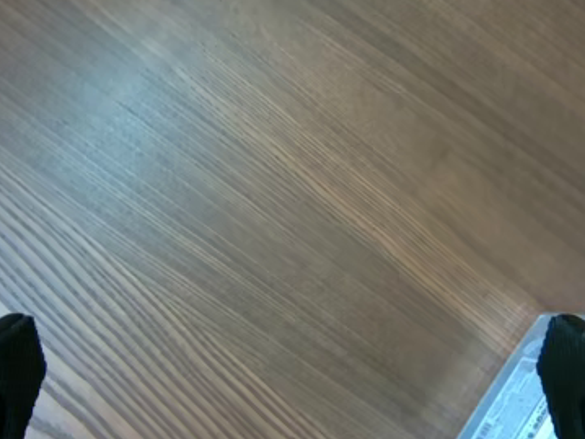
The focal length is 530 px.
Input: Looking at the image, is the container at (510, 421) situated on the gripper's left or right?
Output: Right.
Input: In the gripper's camera frame: up or down to point at the container?
Output: Down.
Input: In gripper-forward terms, how far away is the container from the tips?
Output: 18.4 cm.
